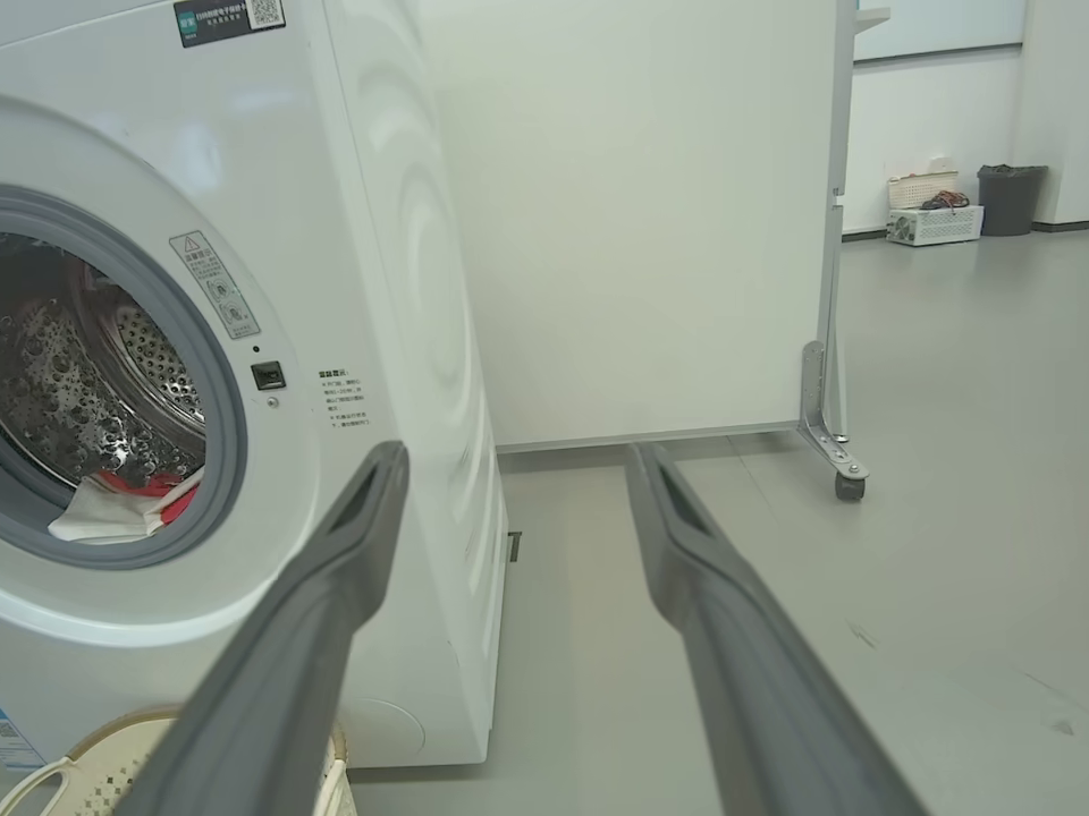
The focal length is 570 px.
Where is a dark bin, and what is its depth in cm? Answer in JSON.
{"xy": [1009, 198], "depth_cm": 225.2}
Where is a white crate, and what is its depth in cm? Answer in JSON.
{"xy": [928, 220], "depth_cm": 237.9}
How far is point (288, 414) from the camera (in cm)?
44.0
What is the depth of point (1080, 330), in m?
1.434
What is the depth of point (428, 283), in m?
0.555
